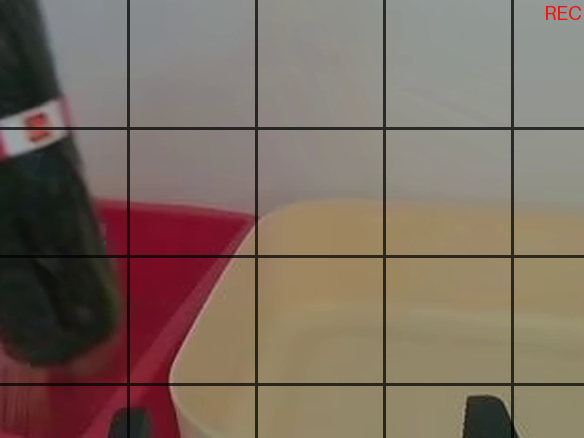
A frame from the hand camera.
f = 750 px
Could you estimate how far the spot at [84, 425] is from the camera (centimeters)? approximately 38.6 centimetres
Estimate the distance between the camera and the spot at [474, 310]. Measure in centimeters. approximately 48.5 centimetres
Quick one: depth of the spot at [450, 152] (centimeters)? approximately 50.5 centimetres
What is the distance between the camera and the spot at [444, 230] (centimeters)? approximately 47.3 centimetres
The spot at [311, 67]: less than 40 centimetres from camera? no
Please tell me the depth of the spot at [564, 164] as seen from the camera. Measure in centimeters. approximately 49.4 centimetres
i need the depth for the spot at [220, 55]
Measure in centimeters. approximately 51.3 centimetres
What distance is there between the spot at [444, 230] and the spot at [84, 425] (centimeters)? approximately 24.4 centimetres
